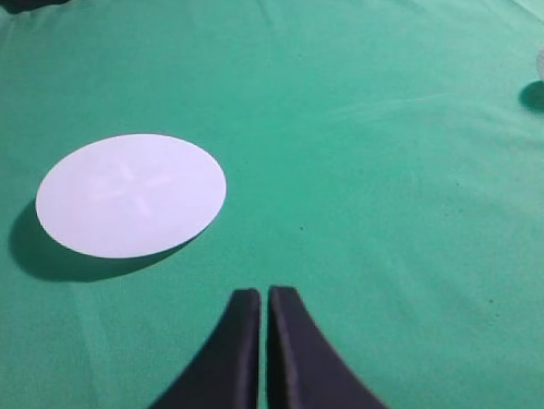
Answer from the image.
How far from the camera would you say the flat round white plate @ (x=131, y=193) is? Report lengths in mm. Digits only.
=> 340
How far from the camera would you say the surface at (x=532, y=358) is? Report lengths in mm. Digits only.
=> 241
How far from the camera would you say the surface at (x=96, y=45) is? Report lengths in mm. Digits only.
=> 532
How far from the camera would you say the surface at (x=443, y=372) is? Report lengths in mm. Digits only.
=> 240
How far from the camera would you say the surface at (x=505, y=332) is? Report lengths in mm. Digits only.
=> 252
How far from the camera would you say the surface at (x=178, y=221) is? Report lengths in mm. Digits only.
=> 322
